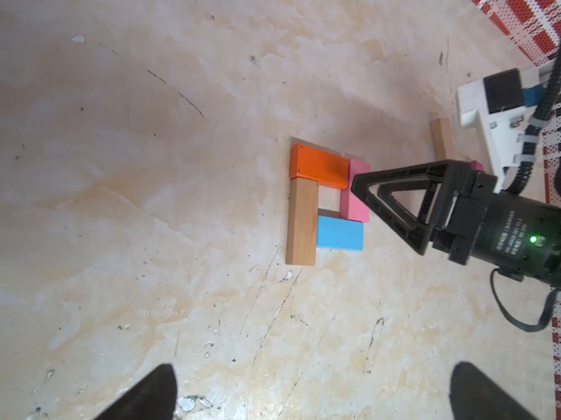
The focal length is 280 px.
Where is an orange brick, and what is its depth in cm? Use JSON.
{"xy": [315, 165], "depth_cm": 26.9}
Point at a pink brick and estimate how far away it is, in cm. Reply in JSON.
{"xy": [354, 210], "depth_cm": 29.1}
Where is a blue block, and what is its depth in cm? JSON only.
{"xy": [340, 233], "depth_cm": 28.0}
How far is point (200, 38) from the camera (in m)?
0.233
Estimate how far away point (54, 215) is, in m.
0.175
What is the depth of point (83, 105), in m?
0.187
